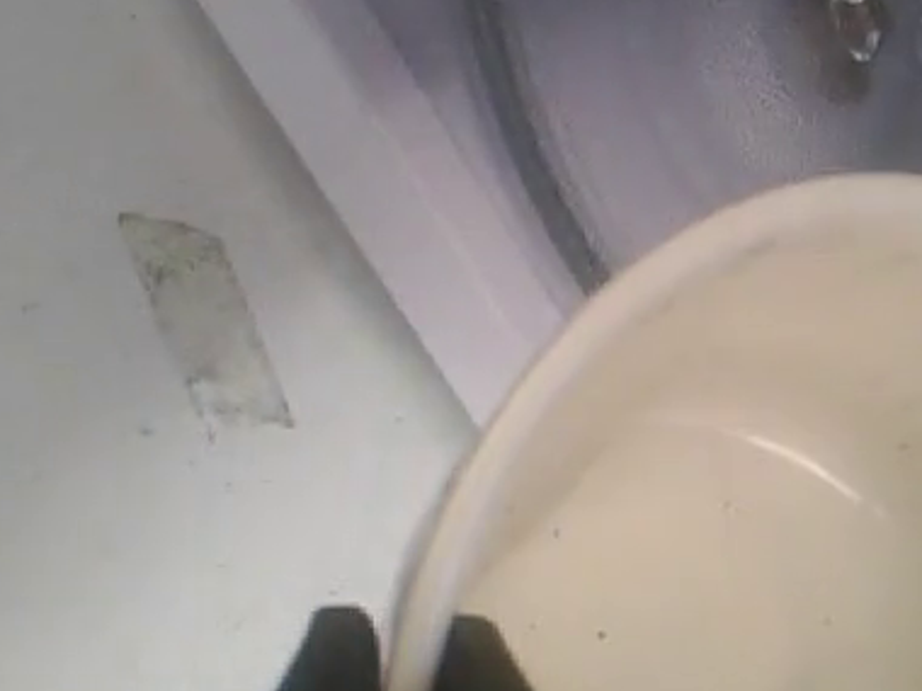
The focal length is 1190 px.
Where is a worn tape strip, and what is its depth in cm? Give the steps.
Position in the image: (212, 323)
Edge pixels: (165, 219), (246, 422)
Size in pixels = √((246 - 165)² + (422 - 219)²) = 219 px
Physical size ≈ 4.7 cm
Depth = focal length × physical size / size in pixels = 1190 × 4.7 / 219 = 25.5 cm
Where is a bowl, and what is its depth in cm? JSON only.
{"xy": [864, 629], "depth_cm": 17.2}
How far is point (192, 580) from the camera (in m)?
0.24
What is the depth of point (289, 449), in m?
0.26
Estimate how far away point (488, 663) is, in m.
0.11
